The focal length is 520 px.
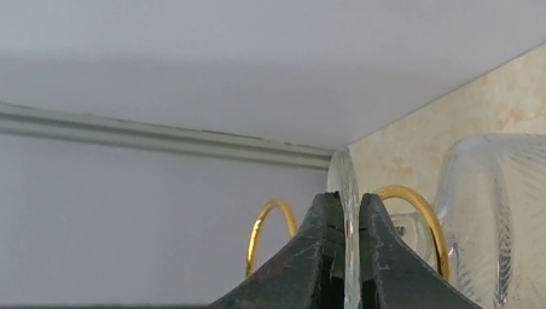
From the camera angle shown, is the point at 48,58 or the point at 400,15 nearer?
the point at 400,15

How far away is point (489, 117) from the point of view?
1.849ft

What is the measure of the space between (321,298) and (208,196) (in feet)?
2.368

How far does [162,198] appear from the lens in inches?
30.15

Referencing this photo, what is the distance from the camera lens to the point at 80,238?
71.4cm

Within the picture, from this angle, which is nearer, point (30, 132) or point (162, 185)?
point (30, 132)

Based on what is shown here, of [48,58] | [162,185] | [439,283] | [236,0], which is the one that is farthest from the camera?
[162,185]

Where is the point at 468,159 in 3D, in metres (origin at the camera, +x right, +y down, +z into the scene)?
(0.060, 0.002, 0.155)

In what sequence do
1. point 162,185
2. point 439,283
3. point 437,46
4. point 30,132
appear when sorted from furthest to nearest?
point 162,185
point 30,132
point 437,46
point 439,283

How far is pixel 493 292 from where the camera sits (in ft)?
0.444

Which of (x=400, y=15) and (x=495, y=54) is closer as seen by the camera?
(x=400, y=15)

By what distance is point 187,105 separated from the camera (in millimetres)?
701

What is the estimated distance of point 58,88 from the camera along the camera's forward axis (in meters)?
0.653

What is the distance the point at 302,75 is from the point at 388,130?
0.676 feet

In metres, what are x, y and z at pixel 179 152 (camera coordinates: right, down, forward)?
(-0.130, -0.003, 0.786)

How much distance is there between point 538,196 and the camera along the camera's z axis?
0.443 feet

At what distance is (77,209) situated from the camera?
722 millimetres

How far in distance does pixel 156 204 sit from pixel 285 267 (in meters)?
0.689

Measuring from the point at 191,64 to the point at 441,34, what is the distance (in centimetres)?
26.9

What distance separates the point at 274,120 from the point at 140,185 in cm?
20.3

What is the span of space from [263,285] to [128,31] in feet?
1.585

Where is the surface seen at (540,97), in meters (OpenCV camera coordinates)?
(0.275, -0.059, 0.499)

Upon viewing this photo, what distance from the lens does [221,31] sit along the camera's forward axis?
52.1 cm
